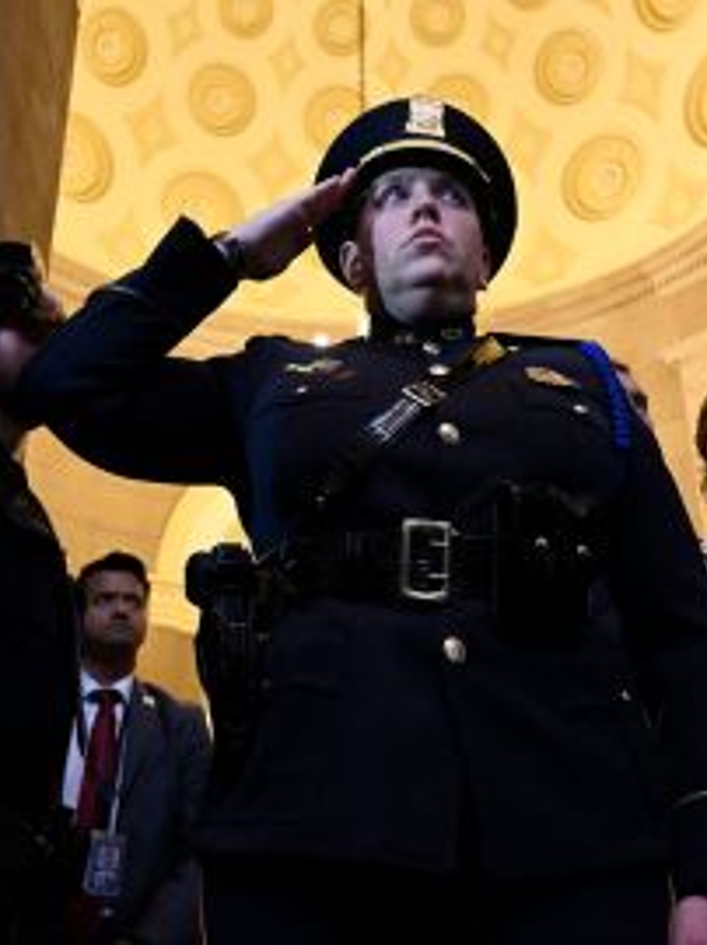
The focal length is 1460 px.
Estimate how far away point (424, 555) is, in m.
1.598
